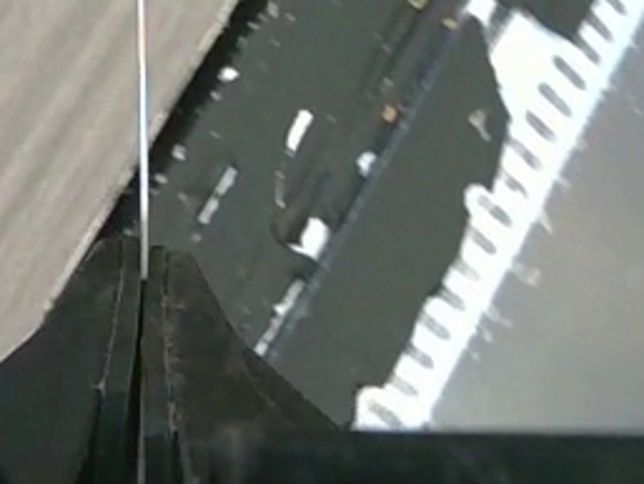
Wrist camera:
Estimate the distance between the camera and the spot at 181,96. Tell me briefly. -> Its depth is about 31.0 centimeters.
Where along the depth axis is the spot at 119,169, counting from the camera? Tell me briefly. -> 30.1 centimeters from the camera.
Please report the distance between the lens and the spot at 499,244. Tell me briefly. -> Looks like 38.0 centimeters.
